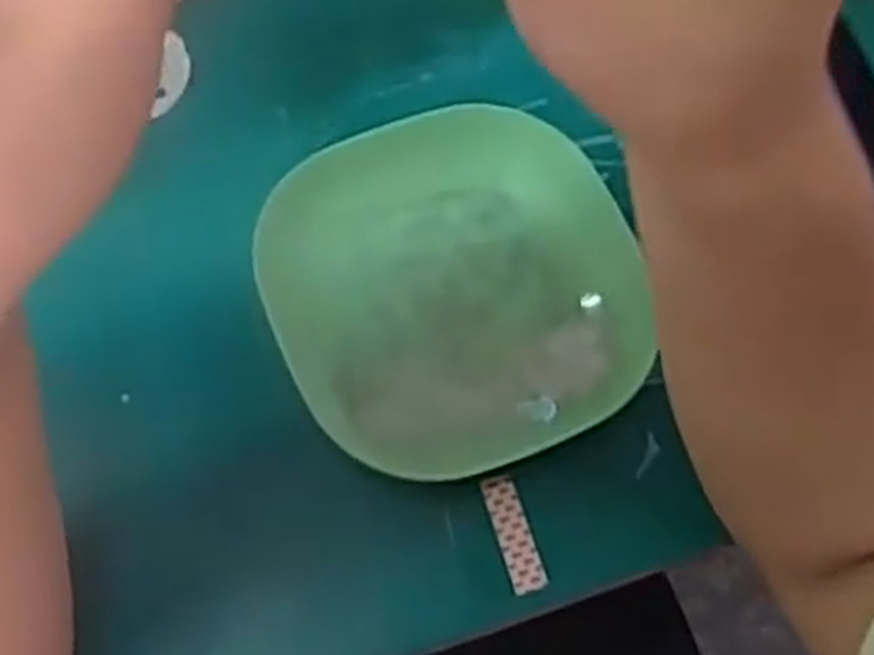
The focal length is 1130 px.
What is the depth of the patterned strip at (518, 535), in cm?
42.4
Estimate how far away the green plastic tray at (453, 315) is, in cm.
44.6
